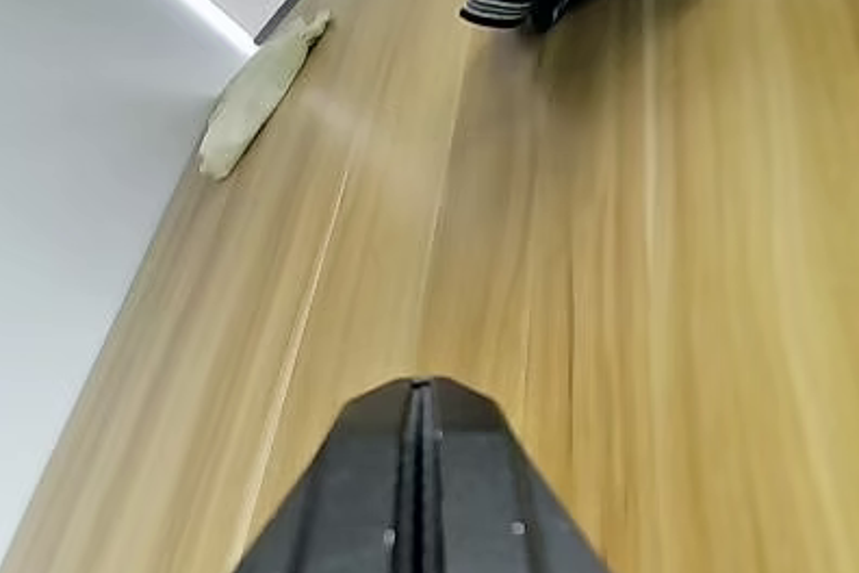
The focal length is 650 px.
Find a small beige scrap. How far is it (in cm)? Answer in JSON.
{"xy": [237, 133], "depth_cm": 80.8}
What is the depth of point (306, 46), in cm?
78.1
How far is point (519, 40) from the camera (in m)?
0.39
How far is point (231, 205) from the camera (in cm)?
72.8
